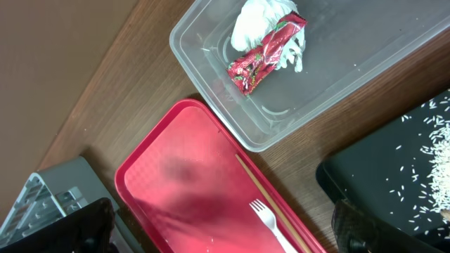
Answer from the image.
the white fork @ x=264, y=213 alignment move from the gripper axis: right 7 cm / down 22 cm
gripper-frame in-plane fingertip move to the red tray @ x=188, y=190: left 7 cm / down 22 cm
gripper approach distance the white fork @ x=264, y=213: 21 cm
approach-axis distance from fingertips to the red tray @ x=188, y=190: 28 cm
